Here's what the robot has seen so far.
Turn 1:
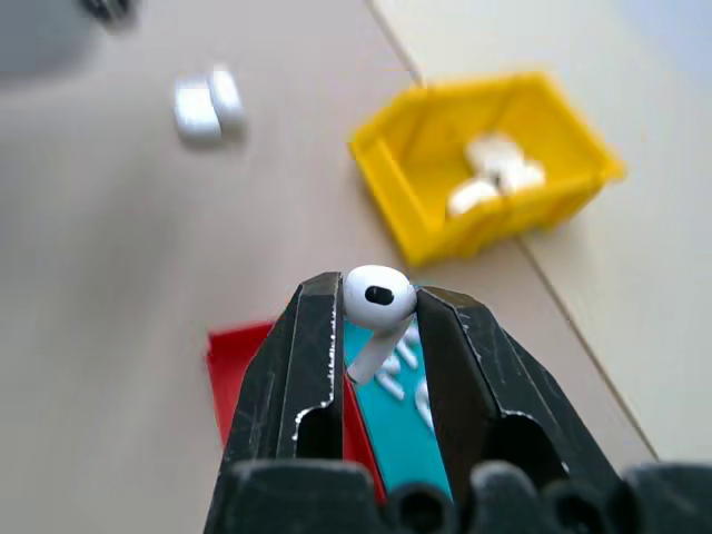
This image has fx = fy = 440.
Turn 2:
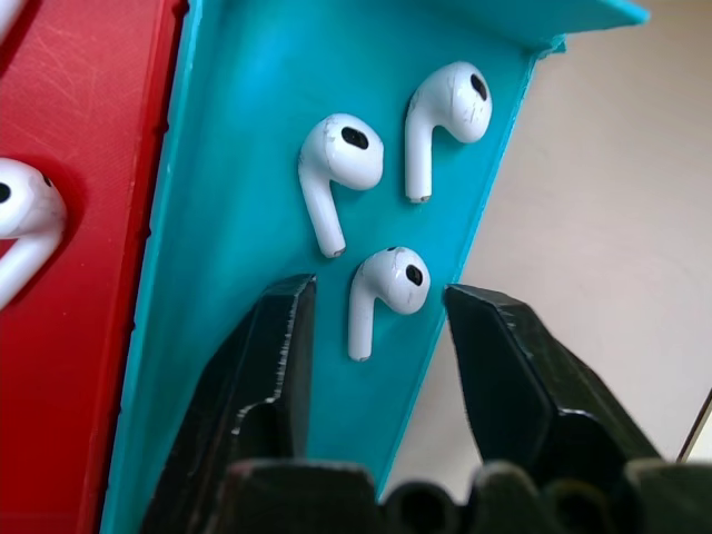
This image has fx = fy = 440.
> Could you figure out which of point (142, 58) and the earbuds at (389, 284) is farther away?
The earbuds at (389, 284).
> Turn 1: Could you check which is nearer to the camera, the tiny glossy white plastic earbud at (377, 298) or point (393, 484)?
The tiny glossy white plastic earbud at (377, 298).
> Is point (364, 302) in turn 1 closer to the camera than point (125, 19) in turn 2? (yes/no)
No.
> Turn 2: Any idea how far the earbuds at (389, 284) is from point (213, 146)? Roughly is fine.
5 centimetres.
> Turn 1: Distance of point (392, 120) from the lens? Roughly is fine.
32 centimetres.
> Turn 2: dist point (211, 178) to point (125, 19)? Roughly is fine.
3 centimetres.
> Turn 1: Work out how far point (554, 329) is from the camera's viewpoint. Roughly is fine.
33 centimetres.
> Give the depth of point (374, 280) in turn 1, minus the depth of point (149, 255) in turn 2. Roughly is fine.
2 centimetres.
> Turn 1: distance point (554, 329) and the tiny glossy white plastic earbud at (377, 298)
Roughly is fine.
28 centimetres.
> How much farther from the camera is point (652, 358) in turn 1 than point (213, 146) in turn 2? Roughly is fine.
25 centimetres.
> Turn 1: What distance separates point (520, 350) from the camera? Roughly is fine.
7 centimetres.
